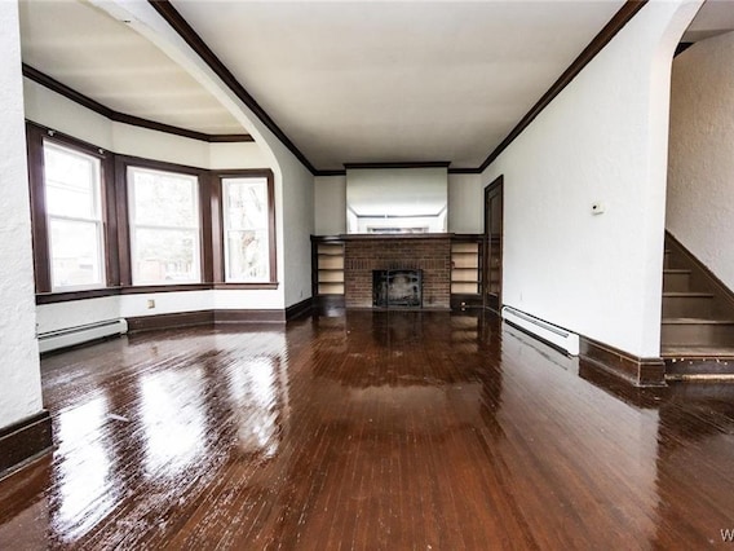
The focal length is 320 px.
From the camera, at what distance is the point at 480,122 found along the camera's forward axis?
14.3 ft

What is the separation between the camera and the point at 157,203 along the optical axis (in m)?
4.79

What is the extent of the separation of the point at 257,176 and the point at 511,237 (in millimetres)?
4042

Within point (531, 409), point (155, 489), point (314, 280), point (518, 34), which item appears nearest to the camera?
point (155, 489)

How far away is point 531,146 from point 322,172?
4257mm

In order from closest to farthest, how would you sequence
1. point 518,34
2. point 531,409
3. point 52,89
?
point 531,409 → point 518,34 → point 52,89

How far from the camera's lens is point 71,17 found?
104 inches

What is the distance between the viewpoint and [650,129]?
2.18 metres

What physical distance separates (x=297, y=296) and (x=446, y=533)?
497 centimetres

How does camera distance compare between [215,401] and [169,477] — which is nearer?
[169,477]

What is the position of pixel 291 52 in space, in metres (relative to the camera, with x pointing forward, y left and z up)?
(2.92, 0.67, 2.01)

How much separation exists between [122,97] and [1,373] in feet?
12.3

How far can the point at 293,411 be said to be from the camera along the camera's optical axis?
6.81ft

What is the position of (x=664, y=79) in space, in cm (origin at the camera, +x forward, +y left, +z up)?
(215, -211, 138)

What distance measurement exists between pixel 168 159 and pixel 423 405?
4938 millimetres

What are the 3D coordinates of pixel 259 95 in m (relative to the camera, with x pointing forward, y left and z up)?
(3.75, 1.23, 2.07)

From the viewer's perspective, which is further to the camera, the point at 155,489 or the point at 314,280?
the point at 314,280

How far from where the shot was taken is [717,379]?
7.74 feet

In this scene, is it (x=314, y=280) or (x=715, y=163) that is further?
(x=314, y=280)

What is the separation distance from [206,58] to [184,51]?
0.98ft

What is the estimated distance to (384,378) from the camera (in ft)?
8.67

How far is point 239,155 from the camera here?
5130 mm

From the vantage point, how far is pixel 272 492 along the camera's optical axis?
134 centimetres
